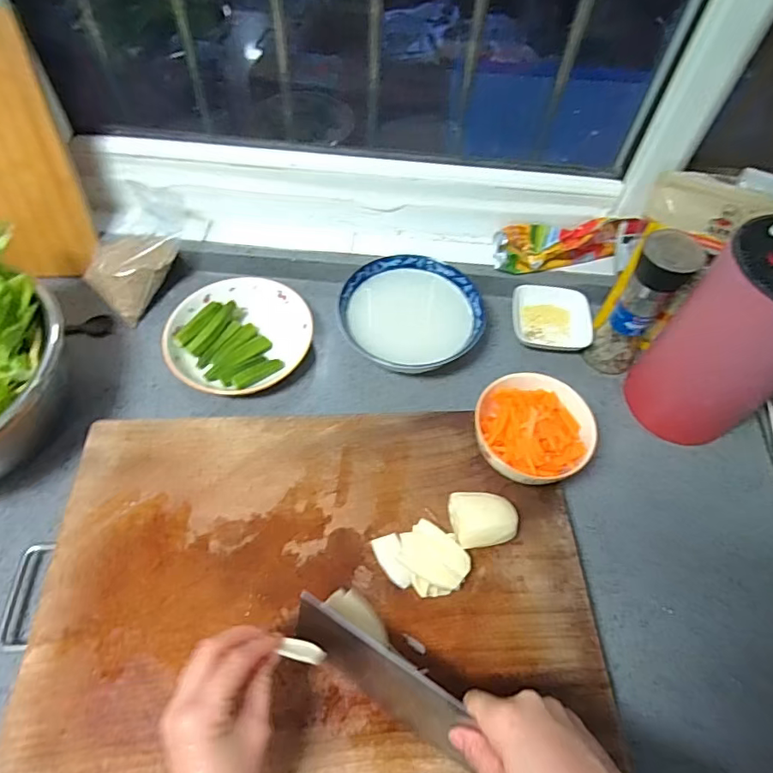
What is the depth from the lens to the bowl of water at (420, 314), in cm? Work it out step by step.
Edges: (338, 314), (486, 314)
Physical span across the view ~ 19.0 cm
Apparent span = 486 - 338 = 148 px
Focal length ~ 510 px
Distance from the camera = focal length * physical span / apparent span = 510 * 19.0 / 148 = 65.5 cm
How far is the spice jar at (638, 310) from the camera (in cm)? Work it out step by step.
Edges: (689, 235), (590, 367)
Physical span across the view ~ 18.8 cm
Apparent span = sqrt((689 - 590)**2 + (367 - 235)**2) = 165 px
Distance from the camera = focal length * physical span / apparent span = 510 * 18.8 / 165 = 58.1 cm
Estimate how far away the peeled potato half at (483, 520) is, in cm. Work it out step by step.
Edges: (449, 520), (519, 520)
Physical span across the view ~ 6.8 cm
Apparent span = 519 - 449 = 70 px
Distance from the camera = focal length * physical span / apparent span = 510 * 6.8 / 70 = 49.5 cm
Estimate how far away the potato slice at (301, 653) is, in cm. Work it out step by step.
Edges: (280, 644), (325, 658)
Physical span across the view ~ 3.4 cm
Apparent span = sqrt((325 - 280)**2 + (658 - 644)**2) = 47 px
Distance from the camera = focal length * physical span / apparent span = 510 * 3.4 / 47 = 36.9 cm
